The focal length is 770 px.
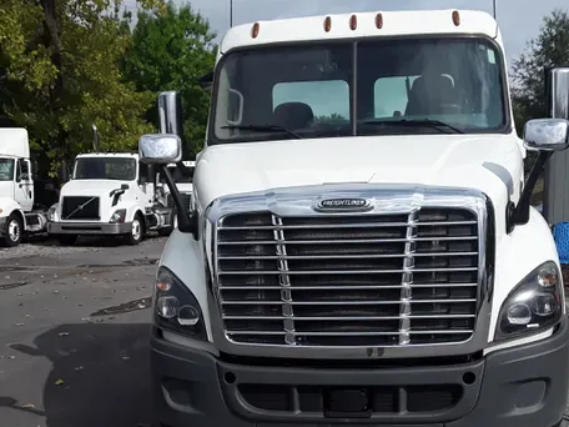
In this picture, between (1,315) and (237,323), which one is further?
(1,315)

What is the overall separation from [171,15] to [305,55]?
1774 inches

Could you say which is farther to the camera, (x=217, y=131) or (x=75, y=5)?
(x=75, y=5)

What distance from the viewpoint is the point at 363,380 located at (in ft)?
12.0

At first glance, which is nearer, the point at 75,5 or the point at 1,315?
the point at 1,315

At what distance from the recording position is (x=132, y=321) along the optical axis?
9.19m

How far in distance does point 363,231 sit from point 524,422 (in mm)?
1215

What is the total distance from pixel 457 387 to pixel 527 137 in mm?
1551

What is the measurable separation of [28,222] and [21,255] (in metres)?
3.36

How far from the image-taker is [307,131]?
498 cm

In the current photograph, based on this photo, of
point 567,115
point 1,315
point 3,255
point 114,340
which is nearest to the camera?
point 567,115

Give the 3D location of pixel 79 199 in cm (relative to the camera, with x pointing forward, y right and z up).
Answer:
(2023, -532, 37)

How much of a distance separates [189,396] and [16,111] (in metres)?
24.2

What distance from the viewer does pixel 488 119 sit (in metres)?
4.88

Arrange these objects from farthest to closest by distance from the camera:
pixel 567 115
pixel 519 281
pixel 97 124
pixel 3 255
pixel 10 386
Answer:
pixel 97 124
pixel 3 255
pixel 10 386
pixel 567 115
pixel 519 281

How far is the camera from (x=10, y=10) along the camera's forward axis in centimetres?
2343

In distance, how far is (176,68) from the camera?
4714 centimetres

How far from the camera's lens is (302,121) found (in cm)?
506

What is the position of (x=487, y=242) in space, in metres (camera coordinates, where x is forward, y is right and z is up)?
(3.66, 0.98, -0.14)

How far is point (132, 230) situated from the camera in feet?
67.2

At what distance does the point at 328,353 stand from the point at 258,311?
41 centimetres

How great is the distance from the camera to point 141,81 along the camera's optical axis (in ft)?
155

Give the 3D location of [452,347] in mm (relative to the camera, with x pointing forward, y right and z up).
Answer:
(3674, 812, -649)
